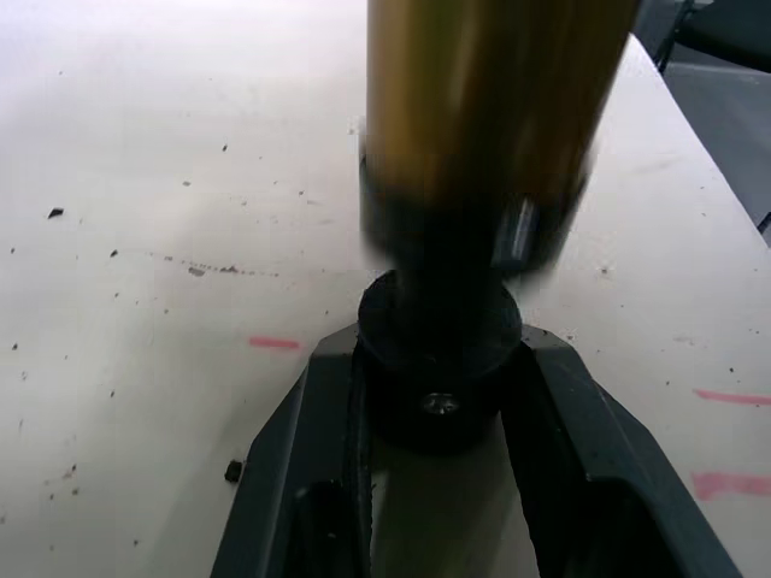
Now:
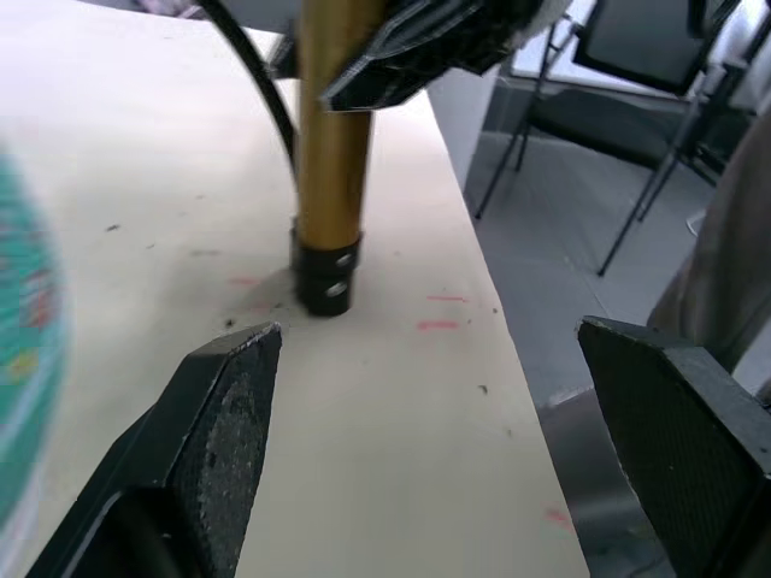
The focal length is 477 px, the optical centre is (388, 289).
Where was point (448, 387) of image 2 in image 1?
out of view
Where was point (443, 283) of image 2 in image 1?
[726, 353]
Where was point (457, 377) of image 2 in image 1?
out of view
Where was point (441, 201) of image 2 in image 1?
[665, 154]
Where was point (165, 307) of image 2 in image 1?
[104, 415]
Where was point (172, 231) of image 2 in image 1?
[164, 221]
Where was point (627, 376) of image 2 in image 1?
on the gripper
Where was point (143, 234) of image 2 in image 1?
[111, 227]
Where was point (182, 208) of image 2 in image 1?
[191, 174]
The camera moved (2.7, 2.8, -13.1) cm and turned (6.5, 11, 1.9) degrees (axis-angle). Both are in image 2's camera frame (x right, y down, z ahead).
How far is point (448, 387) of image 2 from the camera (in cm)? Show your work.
In image 1: out of view, so can't triangulate
Depth ≈ 19.5 cm
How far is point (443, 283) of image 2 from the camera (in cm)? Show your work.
In image 1: (726, 353)
Lens distortion: small
With the camera's turn undone = (726, 353) rotated by (-6.5, -11, -1.9) degrees = (611, 390)
Parallax in x = 611 − 443 = 168 px
Pixels from centre = 611 − 388 = 223 px
Depth = (focal length × move right − pixels from centre × move ahead) ÷ parallax = (477 × 2.7 − 223 × (-13.1)) ÷ 168 = (1287.9 − (-2921.3)) ÷ 168 = 4209.2 ÷ 168 = 25.1 cm
